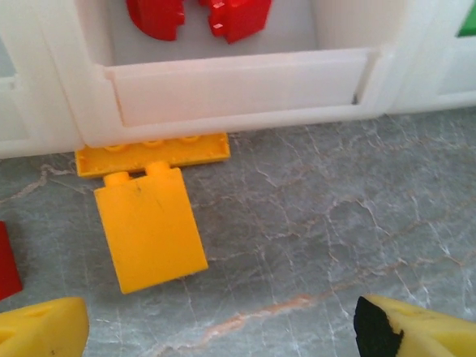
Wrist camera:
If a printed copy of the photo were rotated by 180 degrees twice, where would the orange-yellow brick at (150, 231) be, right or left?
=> left
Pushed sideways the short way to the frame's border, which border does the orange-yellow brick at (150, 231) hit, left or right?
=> left
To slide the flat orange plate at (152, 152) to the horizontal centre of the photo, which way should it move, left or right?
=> right
